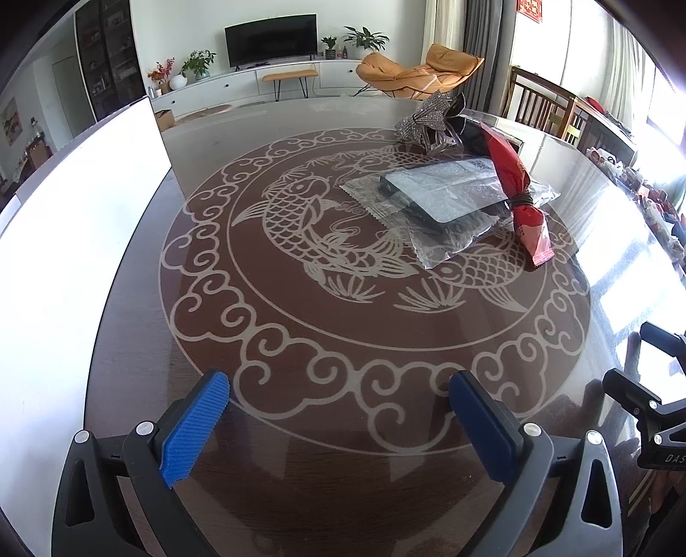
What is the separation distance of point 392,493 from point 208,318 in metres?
0.13

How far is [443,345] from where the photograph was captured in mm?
128

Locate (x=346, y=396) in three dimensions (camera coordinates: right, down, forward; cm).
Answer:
(0.5, 4.6, 11.5)

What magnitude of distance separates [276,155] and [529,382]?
0.29 metres

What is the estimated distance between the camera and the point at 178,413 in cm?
7.4

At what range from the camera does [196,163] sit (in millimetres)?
254

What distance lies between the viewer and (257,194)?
203 millimetres

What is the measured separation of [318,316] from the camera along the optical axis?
0.14 metres

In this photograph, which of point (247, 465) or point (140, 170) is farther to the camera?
point (140, 170)

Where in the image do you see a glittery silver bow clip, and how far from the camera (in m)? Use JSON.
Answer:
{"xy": [422, 118], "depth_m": 0.212}

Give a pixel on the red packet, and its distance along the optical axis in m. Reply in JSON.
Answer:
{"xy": [520, 192], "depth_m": 0.158}

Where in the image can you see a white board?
[64, 240]

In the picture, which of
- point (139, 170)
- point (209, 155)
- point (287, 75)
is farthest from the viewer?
point (287, 75)

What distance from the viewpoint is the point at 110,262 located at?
0.15 meters

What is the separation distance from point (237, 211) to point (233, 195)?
2.7 centimetres

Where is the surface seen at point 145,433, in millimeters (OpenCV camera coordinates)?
(-61, 44, 60)

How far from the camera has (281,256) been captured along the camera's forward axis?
163mm

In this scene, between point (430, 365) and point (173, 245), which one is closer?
point (430, 365)

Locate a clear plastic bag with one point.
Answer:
[446,201]

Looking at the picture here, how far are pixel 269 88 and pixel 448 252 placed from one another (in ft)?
8.98

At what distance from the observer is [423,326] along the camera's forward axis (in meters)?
0.13
